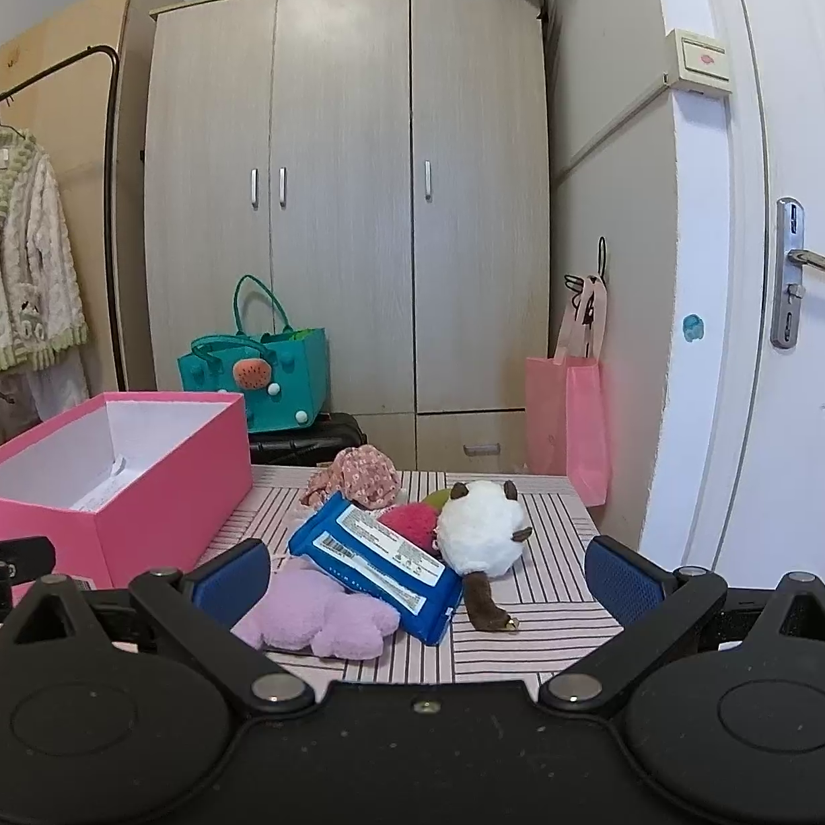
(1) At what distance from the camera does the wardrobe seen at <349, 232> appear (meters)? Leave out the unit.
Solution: 1.151
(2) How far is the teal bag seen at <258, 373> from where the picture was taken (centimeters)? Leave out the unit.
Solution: 102.4
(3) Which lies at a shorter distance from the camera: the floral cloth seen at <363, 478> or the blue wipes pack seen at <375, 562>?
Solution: blue wipes pack
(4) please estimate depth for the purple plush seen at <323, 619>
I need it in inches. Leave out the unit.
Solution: 12.2
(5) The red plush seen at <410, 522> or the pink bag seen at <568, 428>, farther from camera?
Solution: pink bag
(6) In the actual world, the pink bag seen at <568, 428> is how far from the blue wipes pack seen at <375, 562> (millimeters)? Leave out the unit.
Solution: 579
